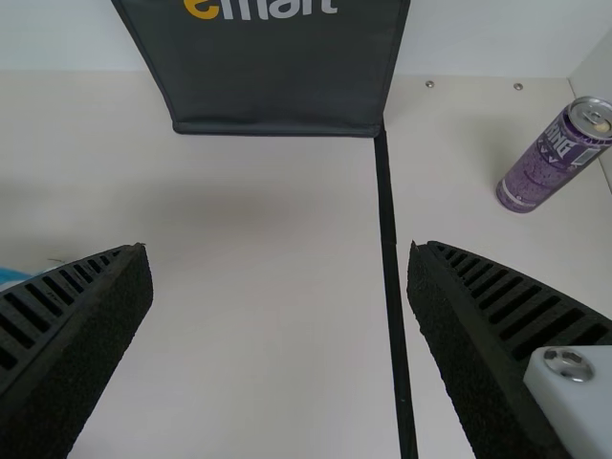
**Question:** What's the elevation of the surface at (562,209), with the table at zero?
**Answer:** Its height is 0 millimeters.

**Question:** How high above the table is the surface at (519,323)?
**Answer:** Its height is 357 millimeters.

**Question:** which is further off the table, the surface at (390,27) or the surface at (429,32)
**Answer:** The surface at (390,27) is higher.

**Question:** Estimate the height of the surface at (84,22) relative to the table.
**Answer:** It's 80 millimeters up.

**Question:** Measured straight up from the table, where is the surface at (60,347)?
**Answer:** It's 359 millimeters up.

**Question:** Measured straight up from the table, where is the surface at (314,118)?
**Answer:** It's 28 millimeters up.

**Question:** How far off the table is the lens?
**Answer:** It's 434 millimeters up.

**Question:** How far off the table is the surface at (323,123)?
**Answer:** Its height is 19 millimeters.

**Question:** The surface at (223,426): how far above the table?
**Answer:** Its height is 0 millimeters.

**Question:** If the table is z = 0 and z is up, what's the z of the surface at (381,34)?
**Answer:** Its height is 158 millimeters.

